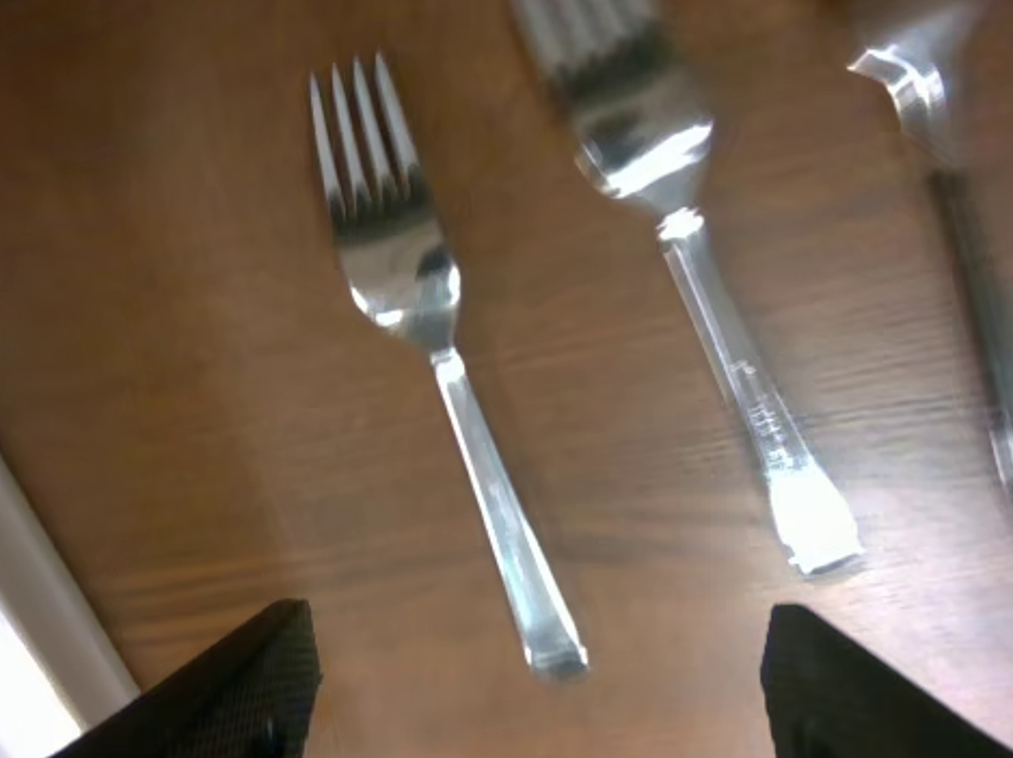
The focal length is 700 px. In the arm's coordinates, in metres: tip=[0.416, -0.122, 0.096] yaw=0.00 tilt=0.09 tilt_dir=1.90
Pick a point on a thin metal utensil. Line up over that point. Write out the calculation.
Thin metal utensil: pixel (910, 24)
Spot straight below the gripper: (544, 382)
Gap right in the image ≈ 0.082 m
Gap up in the image ≈ 0.088 m
Image right, in the arm's axes = (cos(yaw), sin(yaw)) = (cos(0.00), sin(0.00)) = (1.000, 0.000)
Image up, in the arm's axes = (-sin(yaw), cos(yaw)) = (0.000, 1.000)
Move = gap right × image right + gap up × image up = 0.082 × (1.000, 0.000) + 0.088 × (0.000, 1.000) = (0.082, 0.088) m
New position = tip + move = (0.416, -0.122) + (0.082, 0.088) = (0.498, -0.034) m
Length of the move = √(0.082² + 0.088²) = 0.120 m
Lined up already (within 0.02 m)? 0.120 ≥ 0.02, so no
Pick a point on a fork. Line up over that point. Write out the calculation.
Fork: pixel (387, 227)
Spot straight below the gripper: (544, 382)
Gap right in the image ≈ -0.040 m
Gap up in the image ≈ 0.041 m
Image right, in the arm's axes = (cos(yaw), sin(yaw)) = (cos(0.00), sin(0.00)) = (1.000, 0.000)
Image up, in the arm's axes = (-sin(yaw), cos(yaw)) = (0.000, 1.000)
Move = gap right × image right + gap up × image up = -0.040 × (1.000, 0.000) + 0.041 × (0.000, 1.000) = (-0.040, 0.041) m
New position = tip + move = (0.416, -0.122) + (-0.040, 0.041) = (0.376, -0.081) m
Length of the move = √((-0.040)² + 0.041²) = 0.057 m
Lined up already (within 0.02 m)? 0.057 ≥ 0.02, so no
